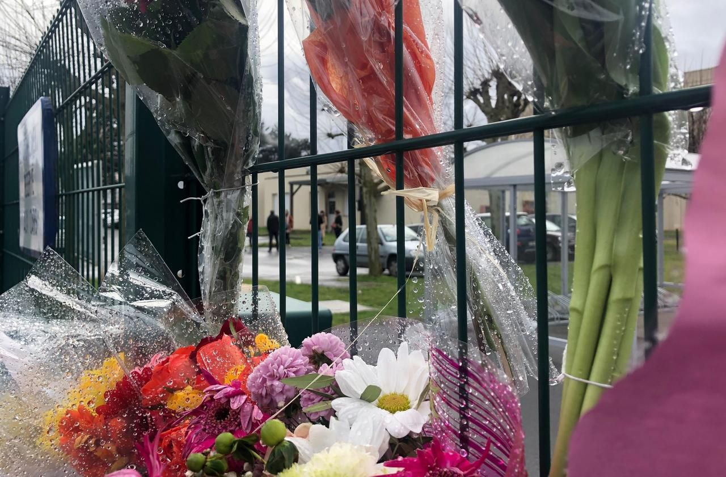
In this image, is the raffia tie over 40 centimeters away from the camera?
Yep.
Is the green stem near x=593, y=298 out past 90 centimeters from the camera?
Nope.
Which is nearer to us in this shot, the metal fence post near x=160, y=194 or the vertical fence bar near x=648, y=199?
The vertical fence bar.
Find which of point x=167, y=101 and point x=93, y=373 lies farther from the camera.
Point x=167, y=101.
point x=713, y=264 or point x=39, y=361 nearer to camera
Point x=713, y=264.
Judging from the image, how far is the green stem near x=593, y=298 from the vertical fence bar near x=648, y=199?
About 7.7 centimeters.
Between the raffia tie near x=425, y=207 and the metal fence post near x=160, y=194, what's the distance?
About 63.6 centimeters.
